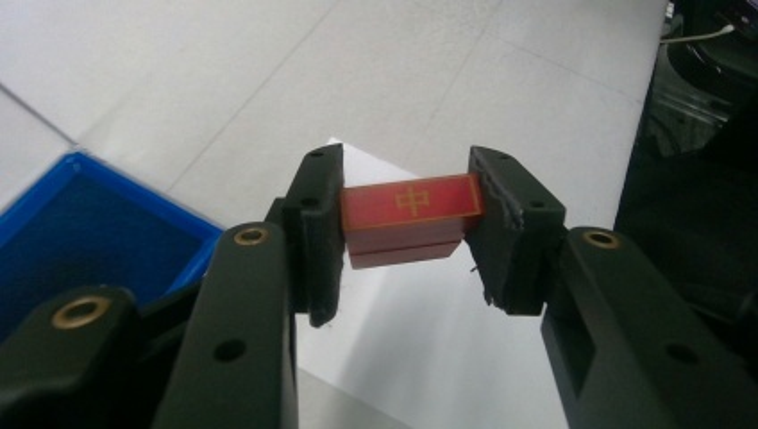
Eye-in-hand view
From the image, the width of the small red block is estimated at 3.5 centimeters.
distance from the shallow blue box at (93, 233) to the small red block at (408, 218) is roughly 13.7 centimeters
